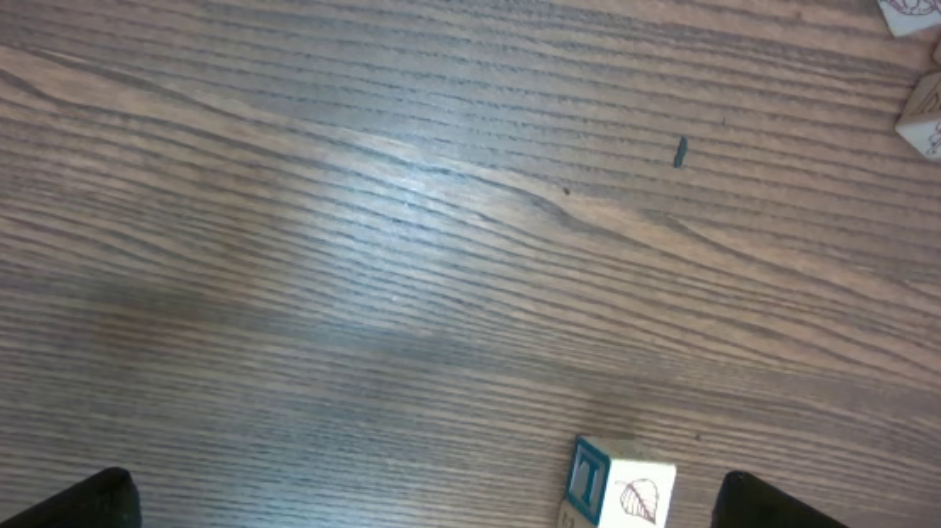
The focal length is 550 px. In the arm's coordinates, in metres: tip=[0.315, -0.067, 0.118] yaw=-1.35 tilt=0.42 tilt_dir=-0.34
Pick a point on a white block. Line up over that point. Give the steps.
White block: pixel (928, 126)
Going straight down, the gripper lands at: (341, 358)
Offset right in the image ≈ 0.268 m
Offset up in the image ≈ 0.102 m
Image right, in the arm's axes = (cos(yaw), sin(yaw)) = (cos(-1.35), sin(-1.35)) = (0.219, -0.976)
Image up, in the arm's axes = (-sin(yaw), cos(yaw)) = (0.976, 0.219)
Move = offset right · image right + offset up · image up = 0.268 · (0.219, -0.976) + 0.102 · (0.976, 0.219) = (0.158, -0.239) m
Goal = tip + move = (0.315, -0.067) + (0.158, -0.239) = (0.473, -0.306) m
Length of the move = √(0.158² + (-0.239)²) = 0.287 m
Lined up to begin with (within 0.02 m)? 0.287 ≥ 0.02, so no
